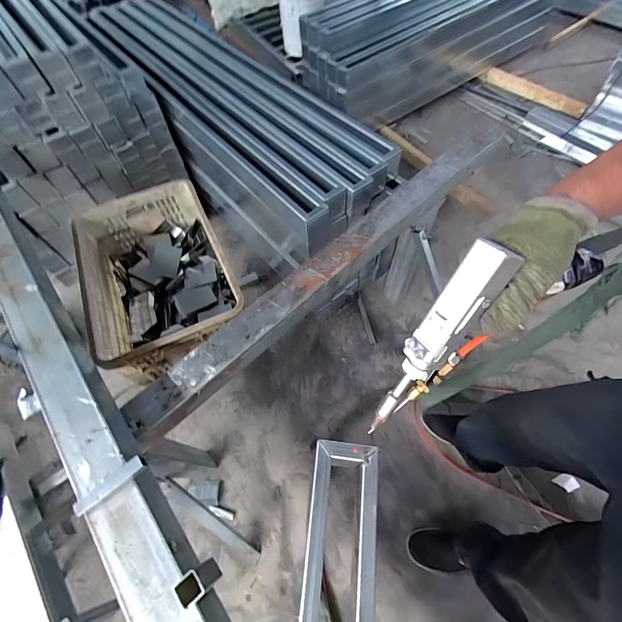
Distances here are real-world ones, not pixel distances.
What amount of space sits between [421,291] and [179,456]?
45.86 inches

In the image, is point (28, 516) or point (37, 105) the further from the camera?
point (37, 105)

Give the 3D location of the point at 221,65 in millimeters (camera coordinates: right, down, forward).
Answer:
(-339, -936, 1257)

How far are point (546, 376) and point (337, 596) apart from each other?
1.09 meters

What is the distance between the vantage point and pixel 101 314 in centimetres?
82.5

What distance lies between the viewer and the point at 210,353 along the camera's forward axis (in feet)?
2.35

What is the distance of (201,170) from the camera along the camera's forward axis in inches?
55.76

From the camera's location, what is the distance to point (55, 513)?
575 millimetres

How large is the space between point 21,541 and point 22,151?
1133 millimetres

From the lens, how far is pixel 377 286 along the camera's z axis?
148.9cm

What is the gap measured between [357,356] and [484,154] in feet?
2.72

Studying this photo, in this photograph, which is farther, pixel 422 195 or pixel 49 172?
pixel 49 172

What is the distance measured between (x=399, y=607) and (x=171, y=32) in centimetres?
220.1

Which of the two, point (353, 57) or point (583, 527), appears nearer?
point (583, 527)

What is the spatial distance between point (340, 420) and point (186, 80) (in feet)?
4.58

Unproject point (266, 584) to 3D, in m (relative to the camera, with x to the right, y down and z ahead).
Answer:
(-0.136, 0.839, 1.013)

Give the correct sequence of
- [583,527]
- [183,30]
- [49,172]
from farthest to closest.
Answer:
[183,30] > [49,172] > [583,527]

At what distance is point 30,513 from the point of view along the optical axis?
56.7 cm

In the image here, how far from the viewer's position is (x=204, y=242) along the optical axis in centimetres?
106.1

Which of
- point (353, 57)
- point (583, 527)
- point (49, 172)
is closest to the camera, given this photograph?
point (583, 527)

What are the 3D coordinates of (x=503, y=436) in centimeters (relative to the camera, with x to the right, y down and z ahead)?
(46.0, 30.0, 78.9)

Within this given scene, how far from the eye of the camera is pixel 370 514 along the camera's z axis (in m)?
0.39

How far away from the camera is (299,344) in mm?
1391
